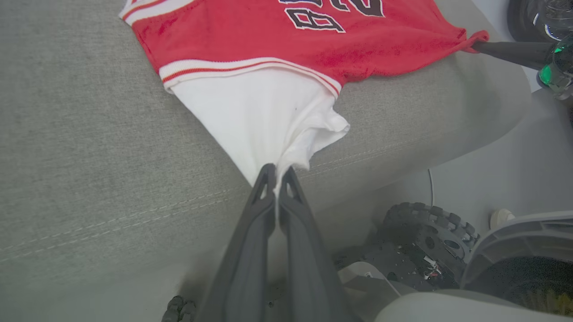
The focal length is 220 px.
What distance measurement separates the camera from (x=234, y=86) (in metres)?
0.17

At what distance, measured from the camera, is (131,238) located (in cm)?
15.6

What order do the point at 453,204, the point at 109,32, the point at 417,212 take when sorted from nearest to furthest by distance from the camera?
1. the point at 109,32
2. the point at 417,212
3. the point at 453,204

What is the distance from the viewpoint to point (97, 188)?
145 mm

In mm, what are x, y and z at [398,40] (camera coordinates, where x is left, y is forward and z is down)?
(-145, 282, -146)

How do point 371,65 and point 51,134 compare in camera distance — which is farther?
point 371,65

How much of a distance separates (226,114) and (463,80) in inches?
14.58

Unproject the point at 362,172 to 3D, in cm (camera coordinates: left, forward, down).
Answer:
(-9.2, 26.5, 2.5)

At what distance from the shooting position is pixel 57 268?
0.14m

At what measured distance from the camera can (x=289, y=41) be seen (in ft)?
0.71

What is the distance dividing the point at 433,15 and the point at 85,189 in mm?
481

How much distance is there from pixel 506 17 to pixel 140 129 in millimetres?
1334

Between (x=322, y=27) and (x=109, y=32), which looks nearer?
(x=109, y=32)

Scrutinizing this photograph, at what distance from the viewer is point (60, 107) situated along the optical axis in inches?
5.68

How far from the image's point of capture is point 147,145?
16.1 centimetres

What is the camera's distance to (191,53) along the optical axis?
0.570 ft

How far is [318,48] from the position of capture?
8.85 inches

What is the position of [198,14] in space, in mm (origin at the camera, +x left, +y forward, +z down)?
(77, 188, -120)

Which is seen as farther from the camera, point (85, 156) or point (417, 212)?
point (417, 212)

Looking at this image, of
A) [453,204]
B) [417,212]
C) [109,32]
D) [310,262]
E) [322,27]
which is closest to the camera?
[310,262]

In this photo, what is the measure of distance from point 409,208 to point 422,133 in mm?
324

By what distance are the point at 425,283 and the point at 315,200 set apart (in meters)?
0.43

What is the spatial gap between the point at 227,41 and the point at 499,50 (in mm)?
333
